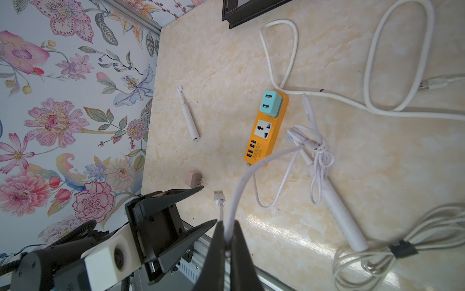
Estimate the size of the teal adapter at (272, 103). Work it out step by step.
Real size ≈ 4.2 cm
Edges: (261, 100), (281, 106)
Size in pixels = √((281 - 261)² + (106 - 100)²) = 21 px
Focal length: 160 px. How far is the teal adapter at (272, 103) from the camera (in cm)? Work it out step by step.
Distance = focal length × real size / size in pixels = 160 × 4.2 / 21 = 32.0 cm
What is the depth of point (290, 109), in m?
0.355
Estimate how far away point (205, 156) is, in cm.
50.0
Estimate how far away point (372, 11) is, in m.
0.285
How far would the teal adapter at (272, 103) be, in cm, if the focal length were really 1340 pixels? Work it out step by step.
Distance = focal length × real size / size in pixels = 1340 × 4.2 / 21 = 268.0 cm
